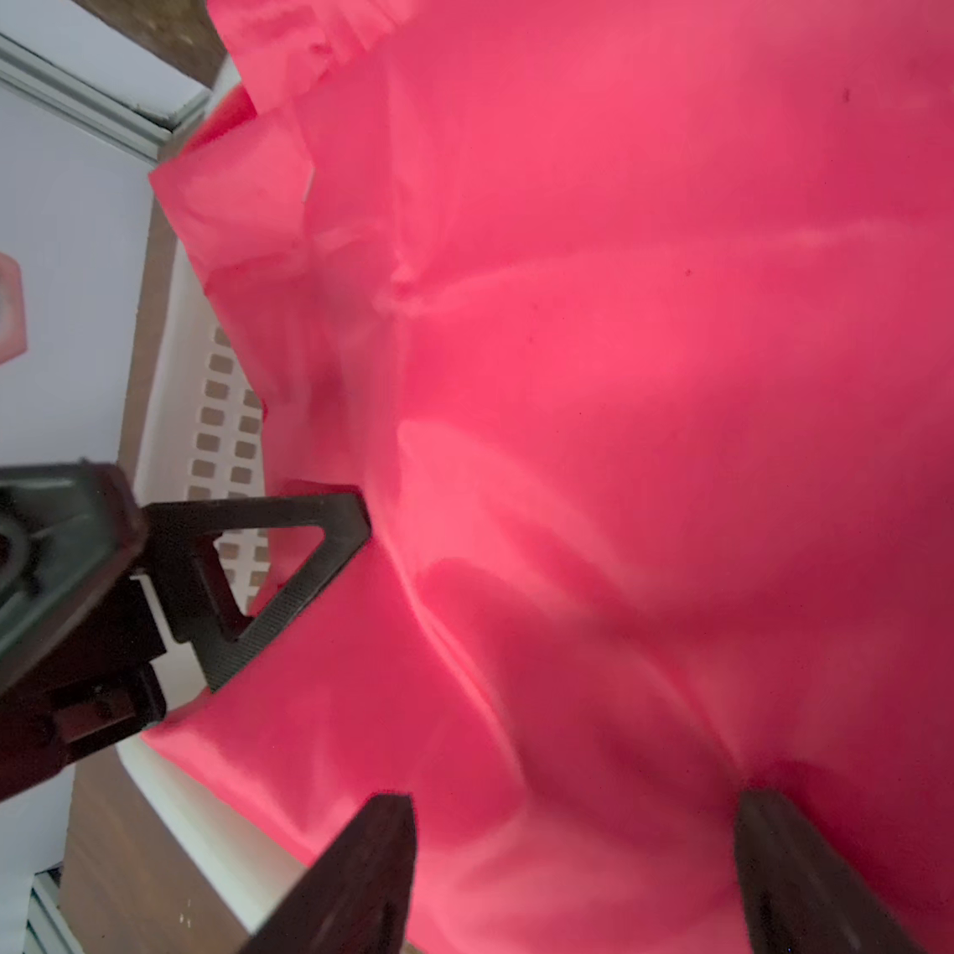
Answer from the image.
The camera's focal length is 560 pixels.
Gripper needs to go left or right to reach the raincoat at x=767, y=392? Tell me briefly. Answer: Going by the photo, right.
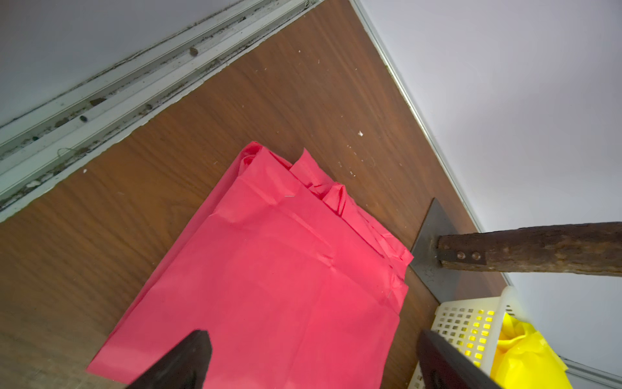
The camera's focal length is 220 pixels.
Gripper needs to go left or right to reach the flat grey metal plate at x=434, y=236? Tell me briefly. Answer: Going by the photo, right.
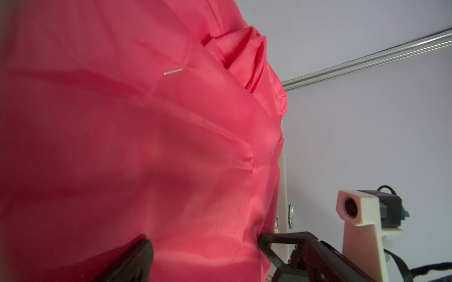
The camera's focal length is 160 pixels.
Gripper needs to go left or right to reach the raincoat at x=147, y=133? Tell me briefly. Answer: Going by the photo, left.
